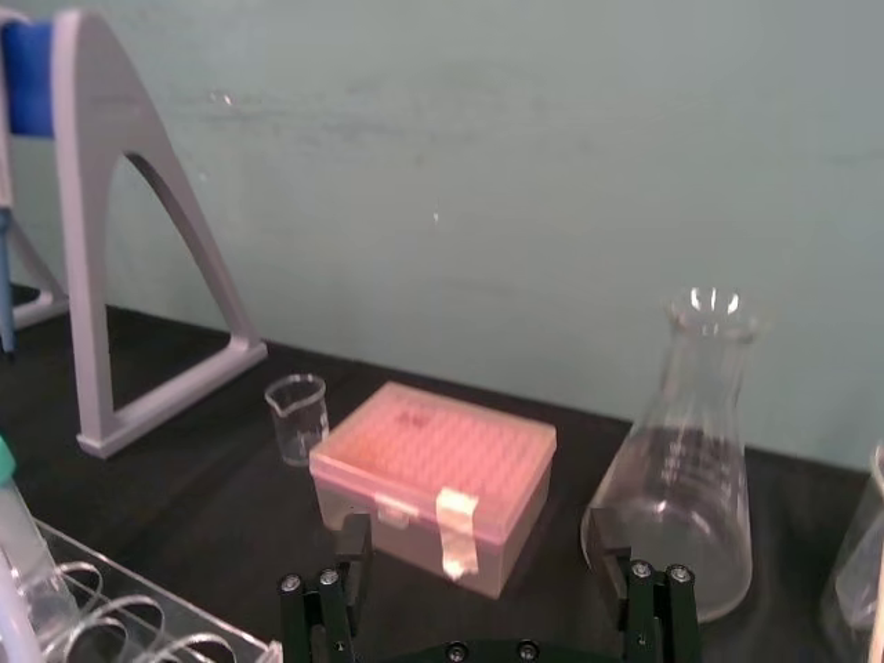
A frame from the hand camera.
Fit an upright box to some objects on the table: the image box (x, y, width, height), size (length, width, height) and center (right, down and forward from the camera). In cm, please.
1. pink pipette tip box: [311, 383, 244, 214]; [11.6, 8.4, 5.6]; [-0.1, 8.7, 31.1] cm

